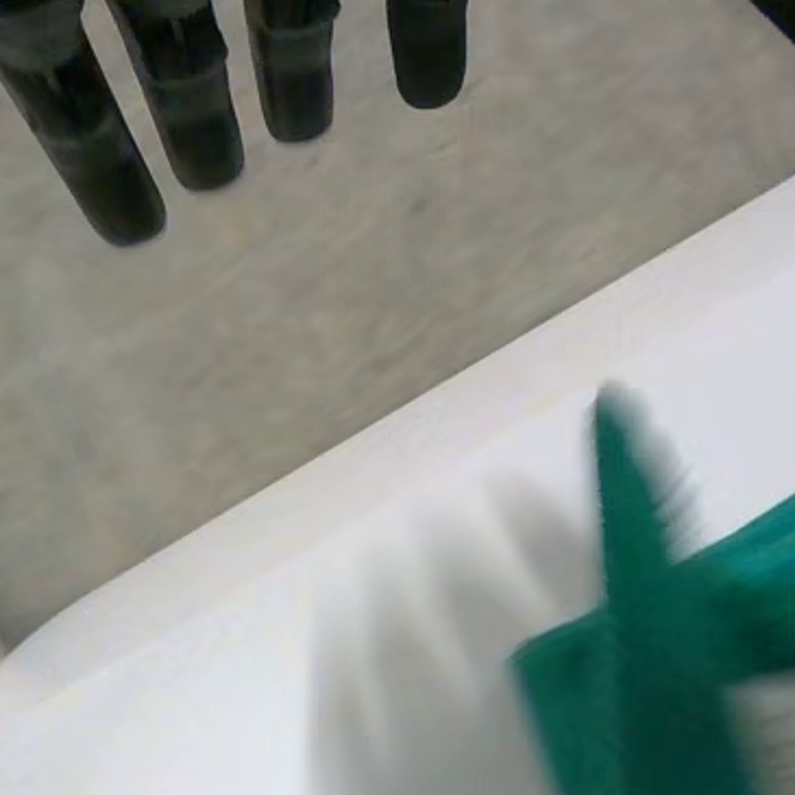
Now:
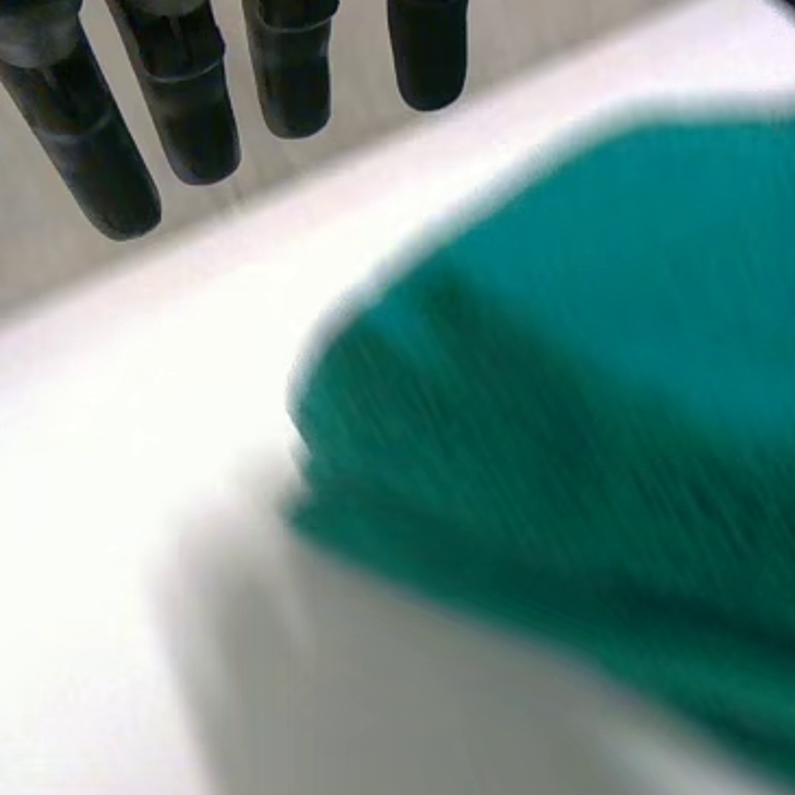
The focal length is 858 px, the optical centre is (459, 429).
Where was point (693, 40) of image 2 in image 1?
out of view
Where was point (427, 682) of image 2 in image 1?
out of view
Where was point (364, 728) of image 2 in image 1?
out of view
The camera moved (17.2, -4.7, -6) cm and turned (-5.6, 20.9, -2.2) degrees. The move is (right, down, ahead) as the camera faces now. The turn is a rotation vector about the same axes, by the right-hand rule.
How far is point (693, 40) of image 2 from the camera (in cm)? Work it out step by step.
In image 1: out of view, so can't triangulate
Depth by eye ≈ 65.6 cm
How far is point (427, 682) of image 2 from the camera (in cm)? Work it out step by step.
In image 1: out of view, so can't triangulate
Depth by eye ≈ 32.1 cm
